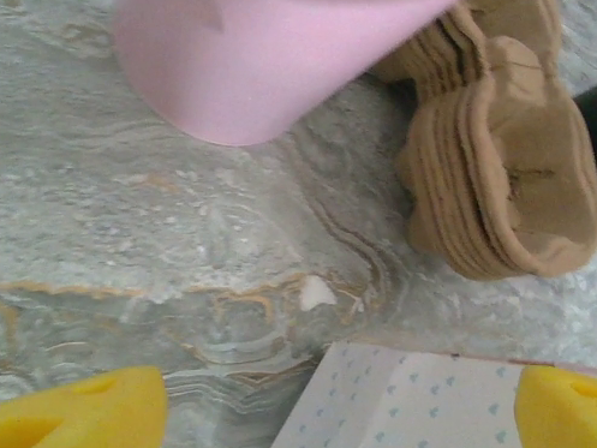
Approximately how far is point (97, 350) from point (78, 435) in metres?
0.137

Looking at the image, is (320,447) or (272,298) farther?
(272,298)

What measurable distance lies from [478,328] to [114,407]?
10.72 inches

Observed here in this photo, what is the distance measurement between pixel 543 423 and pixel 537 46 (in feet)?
0.809

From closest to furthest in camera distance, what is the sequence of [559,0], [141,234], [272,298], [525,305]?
[141,234] → [272,298] → [525,305] → [559,0]

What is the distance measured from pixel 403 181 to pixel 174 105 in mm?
142

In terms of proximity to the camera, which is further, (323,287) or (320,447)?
(323,287)

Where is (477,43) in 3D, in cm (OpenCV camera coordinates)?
(8.6, -8.7, 21.9)

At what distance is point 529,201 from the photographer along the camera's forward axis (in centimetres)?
27.3

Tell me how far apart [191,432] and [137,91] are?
153 mm

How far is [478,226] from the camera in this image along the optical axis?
8.47 inches

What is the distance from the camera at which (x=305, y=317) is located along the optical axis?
0.242m

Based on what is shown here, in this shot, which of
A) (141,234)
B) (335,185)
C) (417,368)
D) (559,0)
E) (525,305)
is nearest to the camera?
(417,368)

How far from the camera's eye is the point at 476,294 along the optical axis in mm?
307

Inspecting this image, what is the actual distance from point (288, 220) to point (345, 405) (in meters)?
0.095

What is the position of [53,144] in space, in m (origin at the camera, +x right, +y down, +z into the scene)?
(-0.100, -0.033, 0.199)

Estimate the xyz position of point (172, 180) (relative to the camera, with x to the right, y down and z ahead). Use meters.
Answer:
(-0.058, -0.020, 0.221)

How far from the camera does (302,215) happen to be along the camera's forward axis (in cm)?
25.1

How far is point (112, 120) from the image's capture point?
21.2 cm

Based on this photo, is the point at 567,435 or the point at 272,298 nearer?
the point at 567,435

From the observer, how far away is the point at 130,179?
21.2 centimetres

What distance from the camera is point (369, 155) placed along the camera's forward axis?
282 millimetres

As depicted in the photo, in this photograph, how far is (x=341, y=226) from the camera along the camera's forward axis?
263 mm
